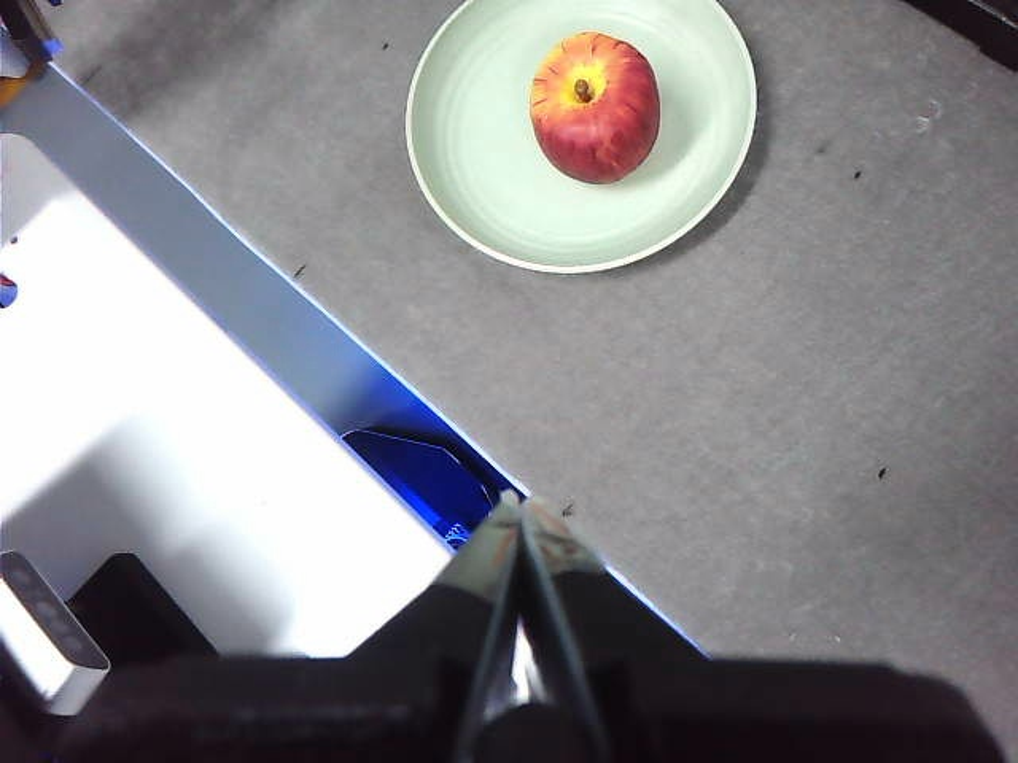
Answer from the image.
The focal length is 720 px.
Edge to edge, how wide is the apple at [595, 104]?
Roughly 67 mm.
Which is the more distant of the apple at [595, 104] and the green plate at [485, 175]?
The green plate.
